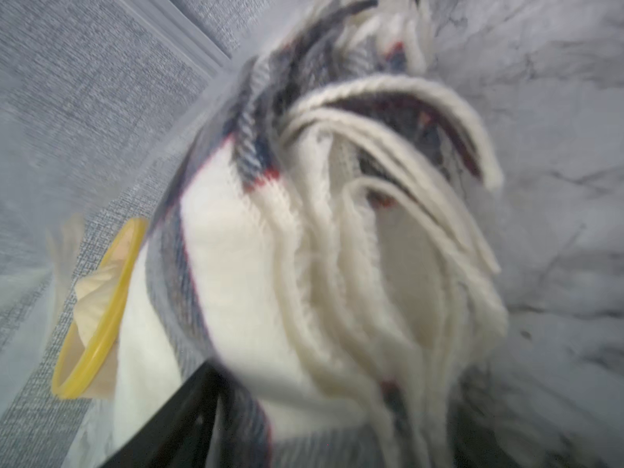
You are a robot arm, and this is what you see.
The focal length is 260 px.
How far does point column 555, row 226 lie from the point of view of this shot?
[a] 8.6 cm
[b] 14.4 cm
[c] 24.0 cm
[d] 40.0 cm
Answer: [a]
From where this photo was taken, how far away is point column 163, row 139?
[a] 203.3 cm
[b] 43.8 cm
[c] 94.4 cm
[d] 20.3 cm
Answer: [b]
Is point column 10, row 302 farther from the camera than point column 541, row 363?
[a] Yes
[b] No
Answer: [a]
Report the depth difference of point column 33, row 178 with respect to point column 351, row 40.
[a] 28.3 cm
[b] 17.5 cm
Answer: [a]
